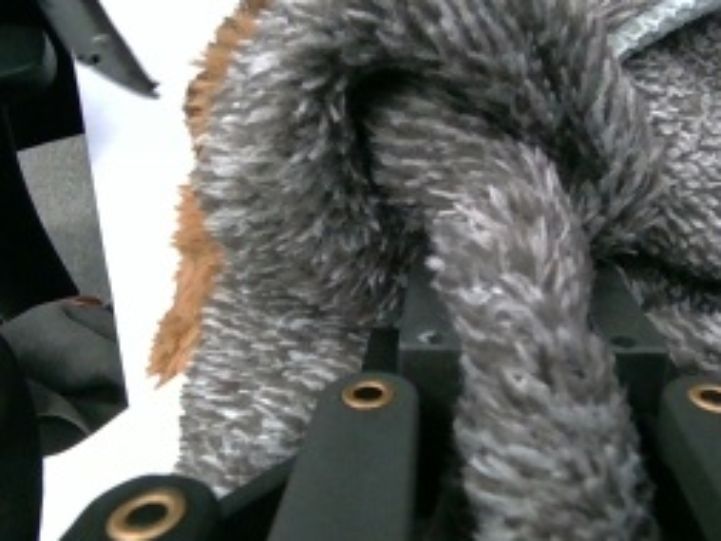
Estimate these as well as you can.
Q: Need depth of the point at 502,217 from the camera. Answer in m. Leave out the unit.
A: 0.08
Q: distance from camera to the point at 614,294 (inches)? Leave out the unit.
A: 3
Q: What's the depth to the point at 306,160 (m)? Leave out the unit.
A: 0.09
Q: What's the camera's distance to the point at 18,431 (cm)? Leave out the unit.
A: 33
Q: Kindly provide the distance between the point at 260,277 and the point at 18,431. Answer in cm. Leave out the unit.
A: 29
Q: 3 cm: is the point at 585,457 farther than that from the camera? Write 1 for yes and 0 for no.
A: 1
